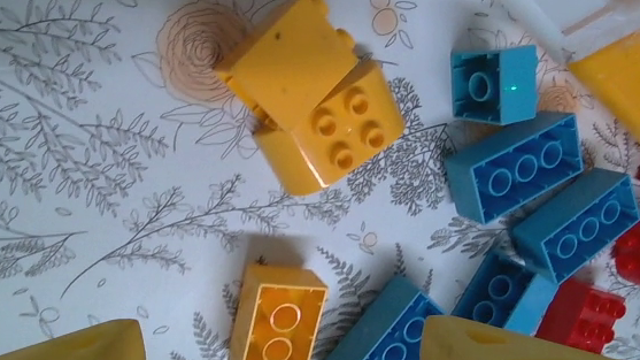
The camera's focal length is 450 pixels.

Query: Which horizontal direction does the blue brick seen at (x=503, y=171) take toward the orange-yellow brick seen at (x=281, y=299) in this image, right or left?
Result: left
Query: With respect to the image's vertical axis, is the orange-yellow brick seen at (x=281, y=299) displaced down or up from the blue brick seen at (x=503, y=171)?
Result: down
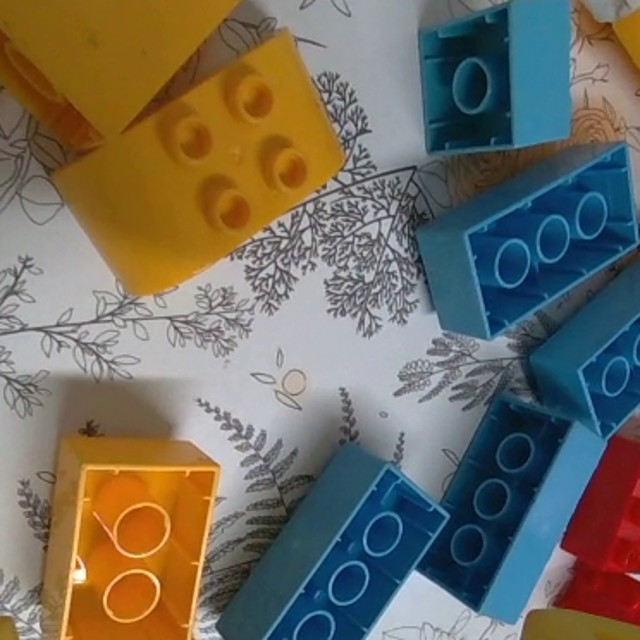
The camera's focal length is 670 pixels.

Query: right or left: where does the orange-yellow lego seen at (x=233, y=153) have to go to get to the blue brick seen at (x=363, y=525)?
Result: right
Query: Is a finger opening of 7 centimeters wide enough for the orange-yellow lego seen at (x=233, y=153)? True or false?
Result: True.
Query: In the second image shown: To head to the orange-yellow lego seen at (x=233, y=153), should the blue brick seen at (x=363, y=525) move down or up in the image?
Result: up
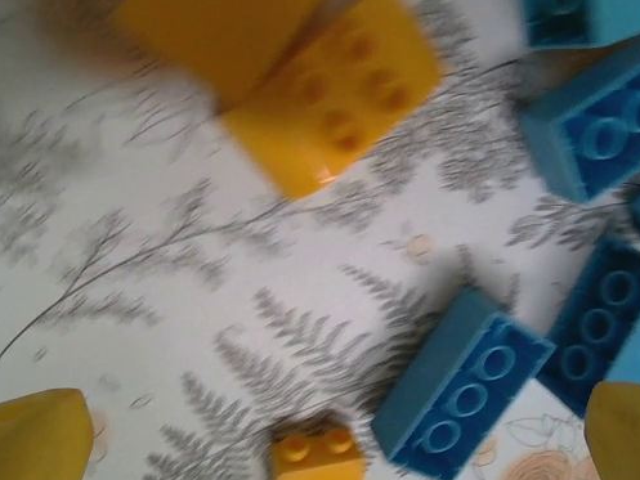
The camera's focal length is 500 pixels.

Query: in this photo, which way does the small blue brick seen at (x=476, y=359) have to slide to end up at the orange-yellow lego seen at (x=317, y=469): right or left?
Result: left
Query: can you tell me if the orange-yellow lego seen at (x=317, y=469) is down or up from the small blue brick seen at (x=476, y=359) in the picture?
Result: down
